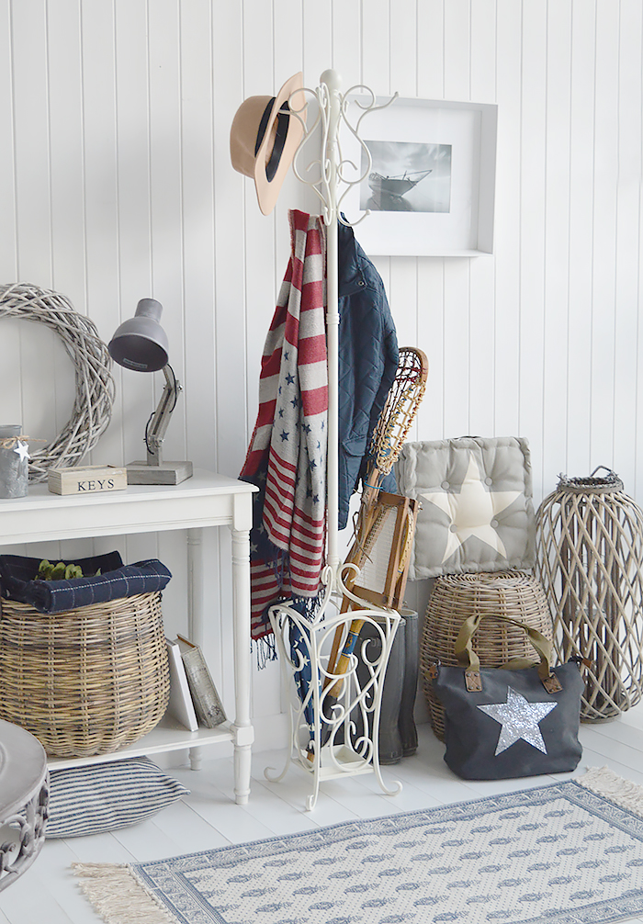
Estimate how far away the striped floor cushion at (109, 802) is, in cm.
233.4
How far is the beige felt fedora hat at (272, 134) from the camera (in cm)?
239.6
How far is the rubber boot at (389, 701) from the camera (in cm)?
268.6
